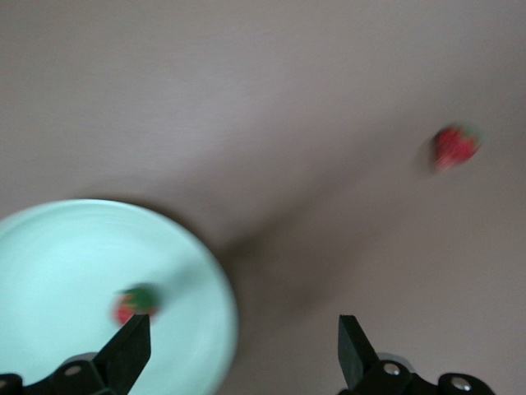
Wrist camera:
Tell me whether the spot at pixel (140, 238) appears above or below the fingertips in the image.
above
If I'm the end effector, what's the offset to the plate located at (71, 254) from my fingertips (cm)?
13.7 left, 1.5 up, 7.8 forward
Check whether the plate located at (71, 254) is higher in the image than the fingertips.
yes
